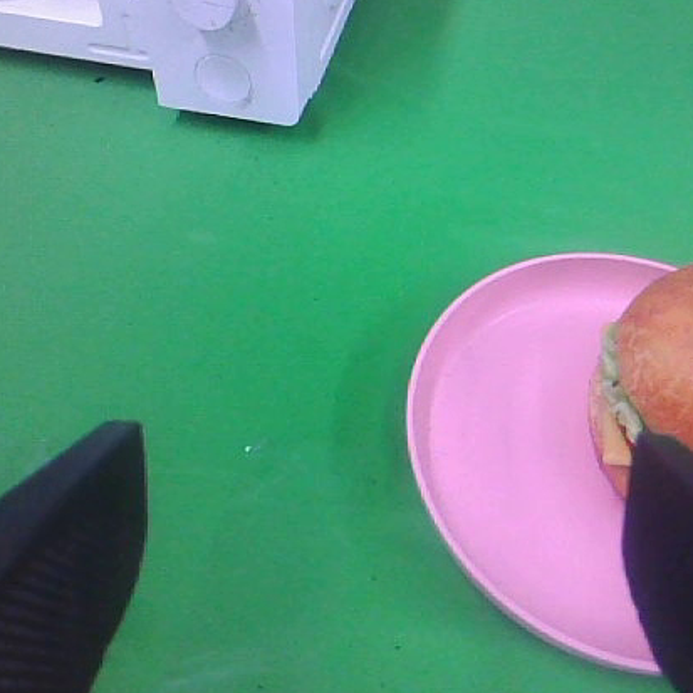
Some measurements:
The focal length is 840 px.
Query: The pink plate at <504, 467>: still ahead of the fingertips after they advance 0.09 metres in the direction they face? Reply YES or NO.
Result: YES
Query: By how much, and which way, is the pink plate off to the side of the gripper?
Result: 0.054 metres to the right
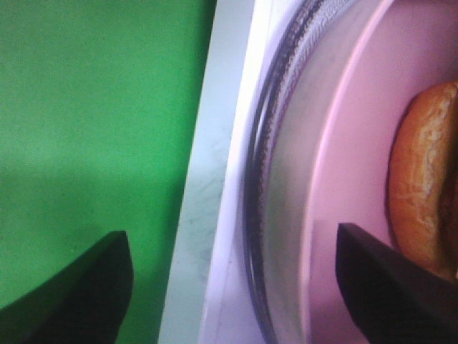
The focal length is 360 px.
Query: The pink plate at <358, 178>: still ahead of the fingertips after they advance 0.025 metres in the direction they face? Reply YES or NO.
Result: YES
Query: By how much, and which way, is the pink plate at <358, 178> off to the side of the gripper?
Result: 0.060 metres to the right
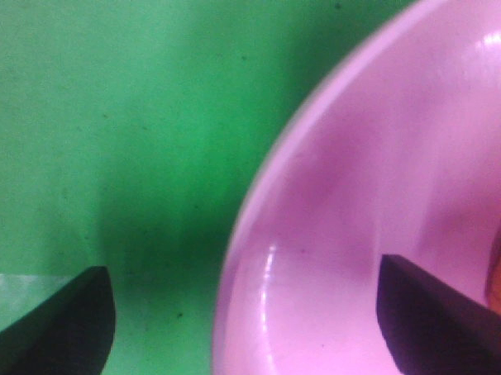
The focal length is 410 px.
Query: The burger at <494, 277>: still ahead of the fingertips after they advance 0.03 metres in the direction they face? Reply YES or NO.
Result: NO
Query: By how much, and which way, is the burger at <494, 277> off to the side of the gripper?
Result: 0.086 metres to the right
